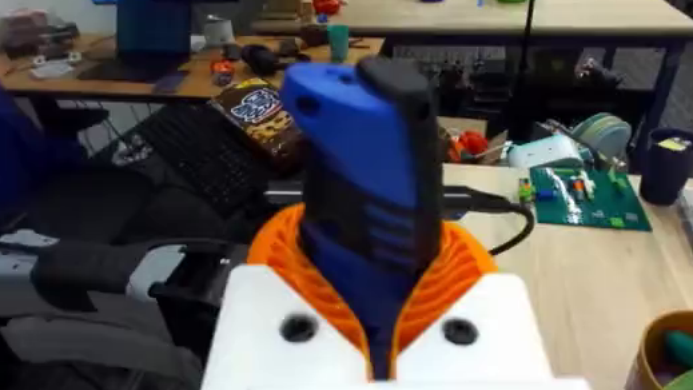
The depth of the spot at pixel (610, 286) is 0.614 m.
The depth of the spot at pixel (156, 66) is 1.794 m.
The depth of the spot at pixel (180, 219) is 2.290 m.
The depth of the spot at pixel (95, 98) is 1.634 m.
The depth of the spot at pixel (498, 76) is 2.791 m.
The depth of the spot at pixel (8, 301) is 0.424 m.
